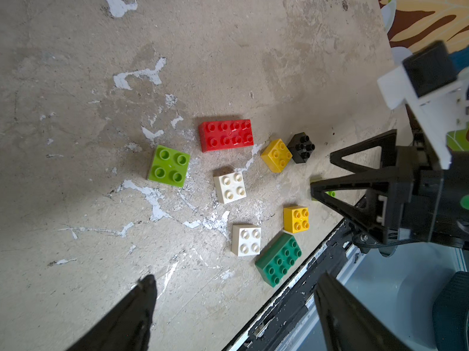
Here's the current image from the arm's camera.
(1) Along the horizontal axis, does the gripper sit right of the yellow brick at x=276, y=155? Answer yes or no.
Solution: no
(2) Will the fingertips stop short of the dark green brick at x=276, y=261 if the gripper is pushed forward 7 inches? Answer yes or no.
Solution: no
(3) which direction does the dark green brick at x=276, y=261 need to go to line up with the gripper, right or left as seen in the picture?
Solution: left
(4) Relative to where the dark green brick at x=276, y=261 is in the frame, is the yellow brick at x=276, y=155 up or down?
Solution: up
